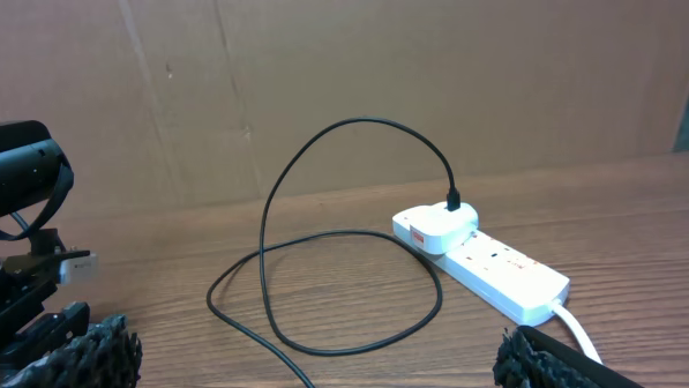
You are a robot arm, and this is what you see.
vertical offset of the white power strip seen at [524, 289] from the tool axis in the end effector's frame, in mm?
The up/down move of the end effector in its own frame that lines it up with the white power strip seen at [524, 289] is 128 mm down.
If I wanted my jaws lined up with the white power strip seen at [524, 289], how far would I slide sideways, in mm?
For the white power strip seen at [524, 289]: 170 mm to the right.
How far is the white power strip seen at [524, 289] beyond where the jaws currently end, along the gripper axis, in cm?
Close to 19.4 cm.
